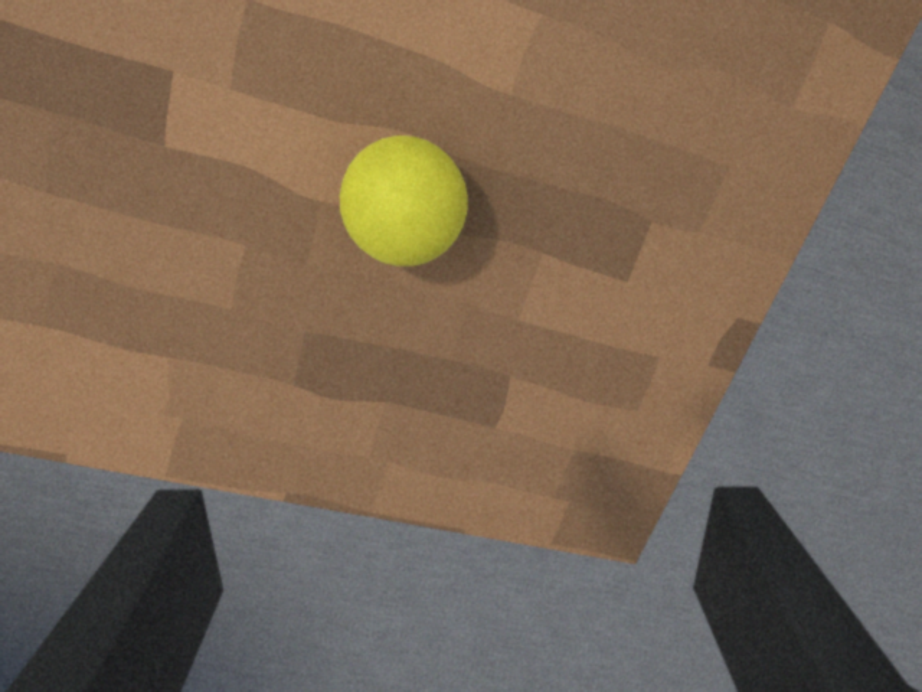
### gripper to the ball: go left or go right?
Left.

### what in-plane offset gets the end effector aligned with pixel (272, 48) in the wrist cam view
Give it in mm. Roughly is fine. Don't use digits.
Left by ninety-five millimetres and up by sixty-six millimetres.

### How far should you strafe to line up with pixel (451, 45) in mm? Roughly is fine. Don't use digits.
Left by three millimetres.

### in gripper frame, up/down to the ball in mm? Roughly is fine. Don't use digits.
Up by one millimetre.

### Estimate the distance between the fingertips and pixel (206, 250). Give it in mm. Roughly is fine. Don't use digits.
Three hundred sixteen millimetres.

